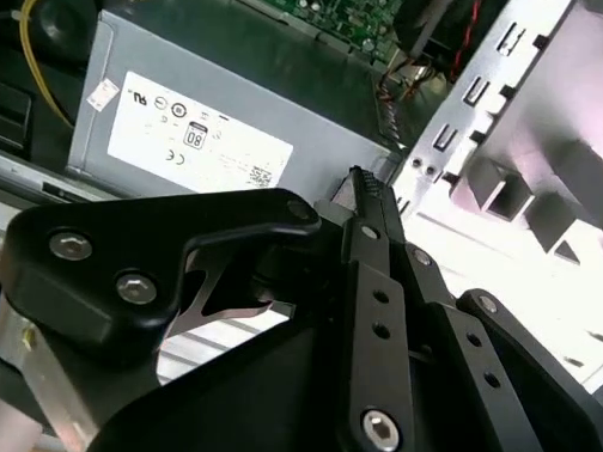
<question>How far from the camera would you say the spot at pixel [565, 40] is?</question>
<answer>approx. 31.7 centimeters</answer>
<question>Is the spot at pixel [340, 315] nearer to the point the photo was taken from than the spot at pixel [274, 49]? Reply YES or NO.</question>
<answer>YES</answer>
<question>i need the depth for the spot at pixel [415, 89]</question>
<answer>approx. 26.5 centimeters</answer>
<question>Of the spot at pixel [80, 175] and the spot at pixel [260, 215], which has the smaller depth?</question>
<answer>the spot at pixel [260, 215]</answer>
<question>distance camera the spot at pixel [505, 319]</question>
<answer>approx. 11.4 centimeters</answer>
